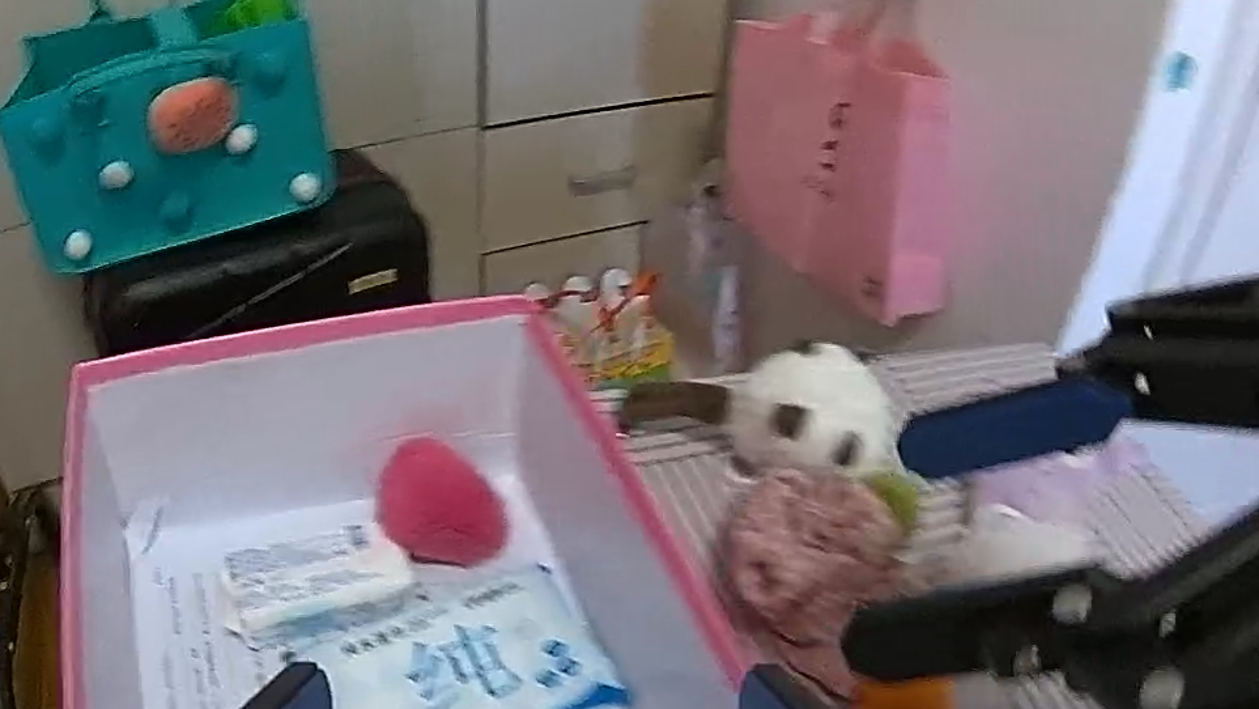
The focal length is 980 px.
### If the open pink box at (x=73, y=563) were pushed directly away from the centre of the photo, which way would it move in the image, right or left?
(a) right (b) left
b

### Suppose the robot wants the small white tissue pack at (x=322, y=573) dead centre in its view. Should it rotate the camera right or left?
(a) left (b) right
a

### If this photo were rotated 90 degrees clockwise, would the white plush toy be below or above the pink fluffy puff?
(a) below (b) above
a

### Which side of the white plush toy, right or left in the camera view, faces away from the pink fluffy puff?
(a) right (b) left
a

